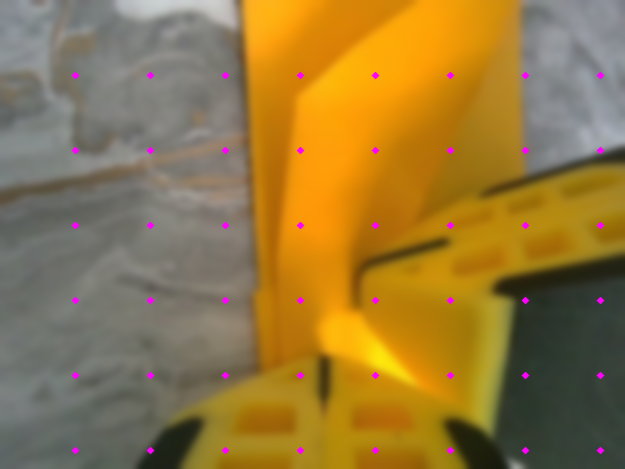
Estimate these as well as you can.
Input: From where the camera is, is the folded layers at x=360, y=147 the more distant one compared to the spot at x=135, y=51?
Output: yes
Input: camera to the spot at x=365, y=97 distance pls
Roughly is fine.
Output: roughly 9 cm
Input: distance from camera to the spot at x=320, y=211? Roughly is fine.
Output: roughly 9 cm
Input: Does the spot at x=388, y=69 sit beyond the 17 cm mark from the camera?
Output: no
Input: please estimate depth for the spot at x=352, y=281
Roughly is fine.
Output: roughly 9 cm
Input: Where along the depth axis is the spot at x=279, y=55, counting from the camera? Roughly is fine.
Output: roughly 8 cm
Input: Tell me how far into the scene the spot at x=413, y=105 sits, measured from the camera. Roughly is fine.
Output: roughly 10 cm
